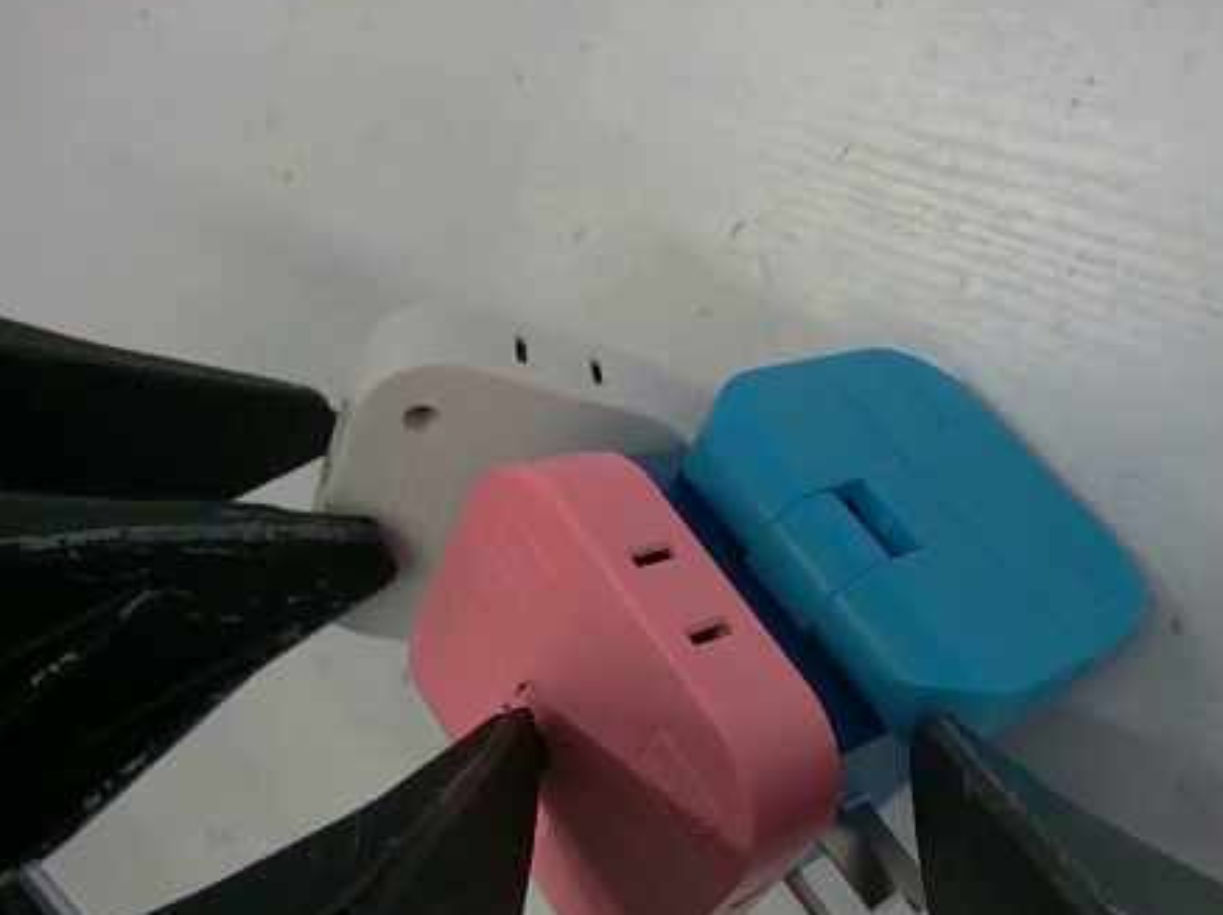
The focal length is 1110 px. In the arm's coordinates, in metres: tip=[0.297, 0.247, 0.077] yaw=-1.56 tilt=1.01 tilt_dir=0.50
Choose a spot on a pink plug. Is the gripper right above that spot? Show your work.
Pink plug: pixel (580, 605)
Going straight down, the gripper lands at: (725, 740)
Gap right in the image ≈ -0.007 m
Gap up in the image ≈ 0.018 m
Image right, in the arm's axes = (cos(yaw), sin(yaw)) = (cos(-1.56), sin(-1.56)) = (0.011, -1.000)
Image up, in the arm's axes = (-sin(yaw), cos(yaw)) = (1.000, 0.011)
Move = gap right · image right + gap up · image up = -0.007 · (0.011, -1.000) + 0.018 · (1.000, 0.011) = (0.018, 0.007) m
Target = tip + move = (0.297, 0.247) + (0.018, 0.007) = (0.315, 0.254) m
Length of the move = √(0.018² + 0.007²) = 0.019 m
Lined up (within 0.02 m)? 0.019 < 0.02, so yes
